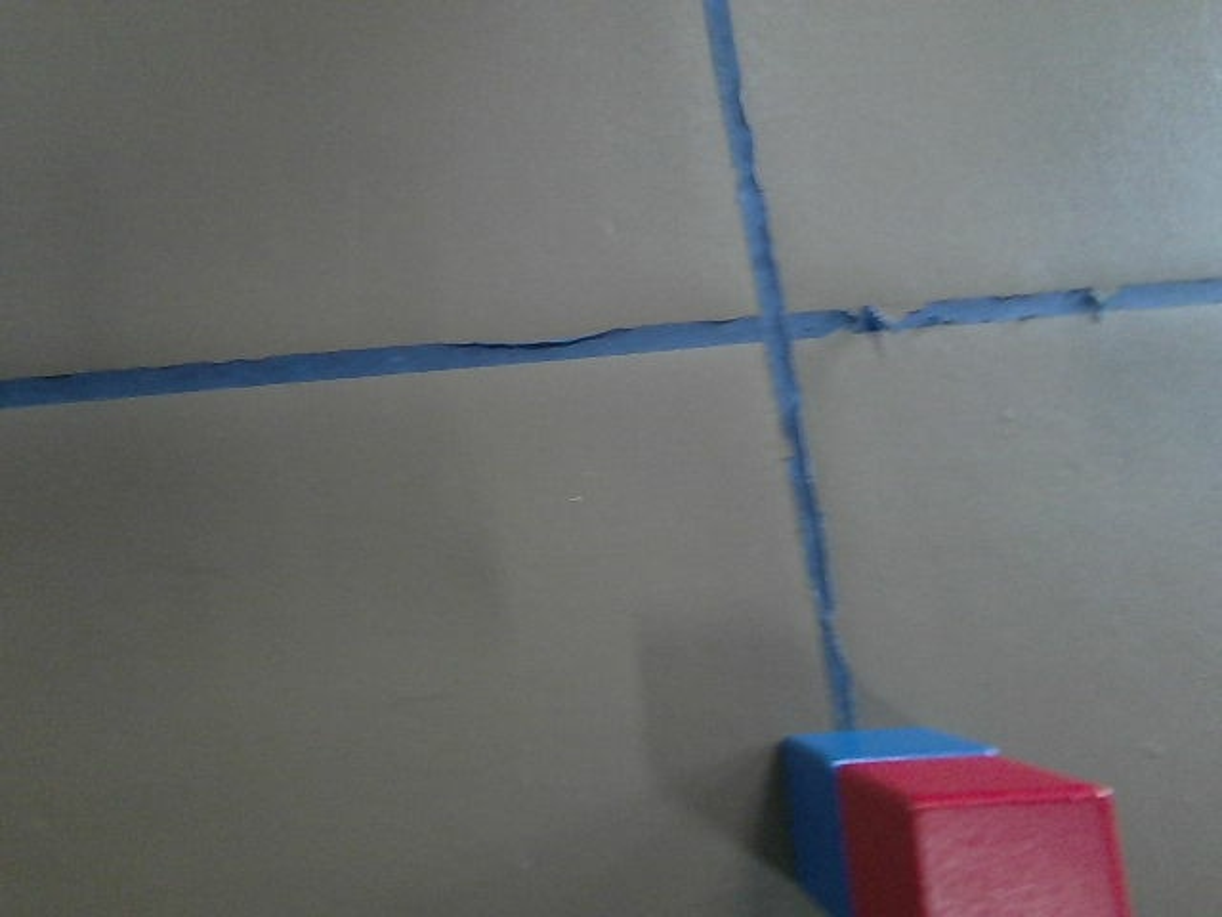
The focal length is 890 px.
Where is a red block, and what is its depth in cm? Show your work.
Position in the image: (978, 835)
Edges: (846, 836), (1117, 836)
Size in pixels = 1117 - 846 = 271 px
Physical size ≈ 6.6 cm
Depth = focal length * physical size / size in pixels = 890 * 6.6 / 271 = 21.7 cm
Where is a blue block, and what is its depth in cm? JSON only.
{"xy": [812, 755], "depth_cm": 27.1}
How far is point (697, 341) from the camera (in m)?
0.319
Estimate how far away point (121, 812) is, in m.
0.276
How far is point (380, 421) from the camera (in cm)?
30.3
